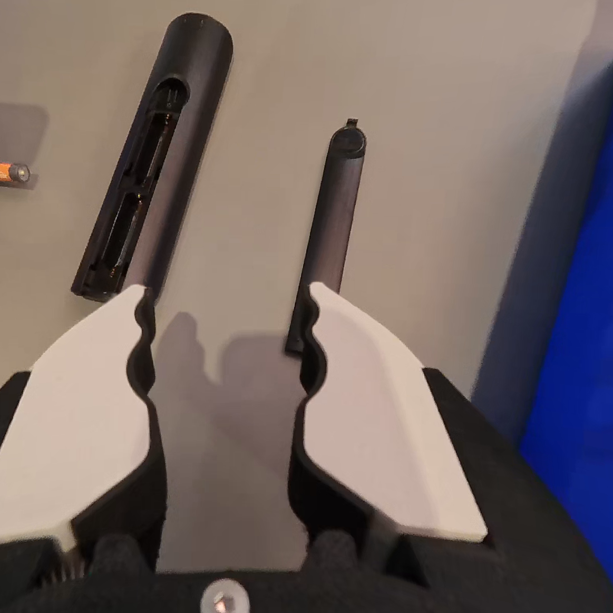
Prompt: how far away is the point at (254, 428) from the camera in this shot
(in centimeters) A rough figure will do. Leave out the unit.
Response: 19

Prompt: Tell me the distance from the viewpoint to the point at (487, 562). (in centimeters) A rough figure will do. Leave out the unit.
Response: 6

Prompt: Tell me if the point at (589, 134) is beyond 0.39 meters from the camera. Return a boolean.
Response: false

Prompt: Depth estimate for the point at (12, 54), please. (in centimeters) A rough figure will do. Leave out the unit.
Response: 26

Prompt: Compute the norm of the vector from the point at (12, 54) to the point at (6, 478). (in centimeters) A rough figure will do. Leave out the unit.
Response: 31

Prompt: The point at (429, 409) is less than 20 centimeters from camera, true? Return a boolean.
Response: true

